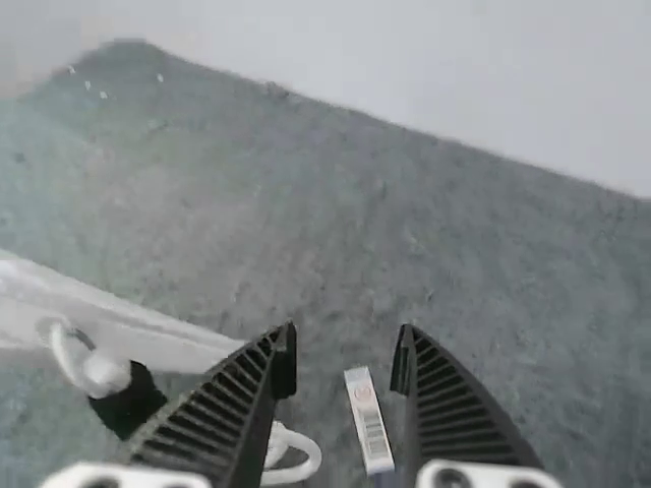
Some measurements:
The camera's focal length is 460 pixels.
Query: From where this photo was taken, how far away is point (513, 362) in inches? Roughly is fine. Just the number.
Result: 14
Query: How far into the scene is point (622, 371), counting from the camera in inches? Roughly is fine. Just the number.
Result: 14
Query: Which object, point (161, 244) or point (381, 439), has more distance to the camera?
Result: point (161, 244)
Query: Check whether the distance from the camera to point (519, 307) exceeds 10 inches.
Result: Yep
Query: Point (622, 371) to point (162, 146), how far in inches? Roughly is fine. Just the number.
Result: 19
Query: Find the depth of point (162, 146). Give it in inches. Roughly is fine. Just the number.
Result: 20
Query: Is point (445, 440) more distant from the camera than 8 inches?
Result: Nope
